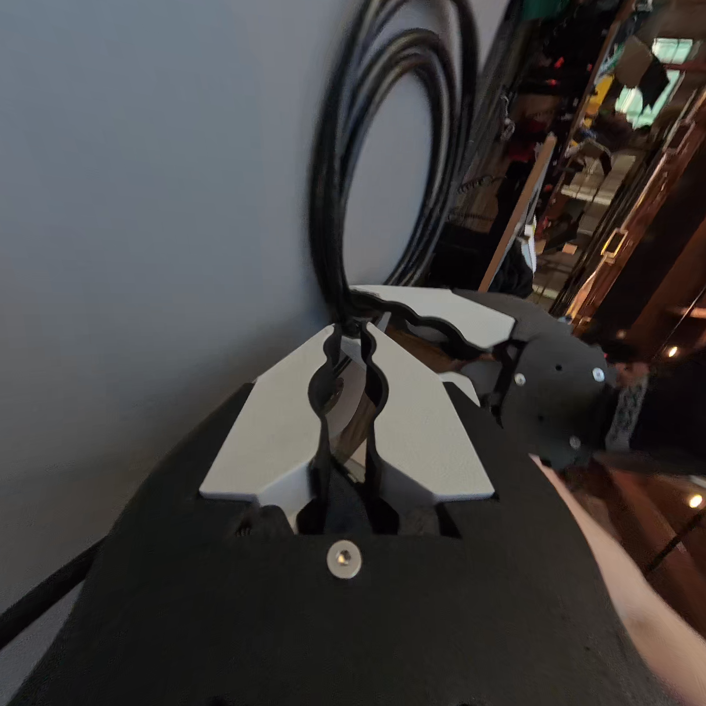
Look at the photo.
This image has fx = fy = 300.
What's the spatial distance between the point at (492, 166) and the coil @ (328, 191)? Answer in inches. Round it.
180 in
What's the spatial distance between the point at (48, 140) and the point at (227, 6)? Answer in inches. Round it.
2 in
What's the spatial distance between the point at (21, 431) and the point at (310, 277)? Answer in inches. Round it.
5 in
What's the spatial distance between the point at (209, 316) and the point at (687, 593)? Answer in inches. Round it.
173 in
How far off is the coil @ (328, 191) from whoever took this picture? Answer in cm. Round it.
13 cm
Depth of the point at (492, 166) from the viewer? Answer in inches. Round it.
146 in
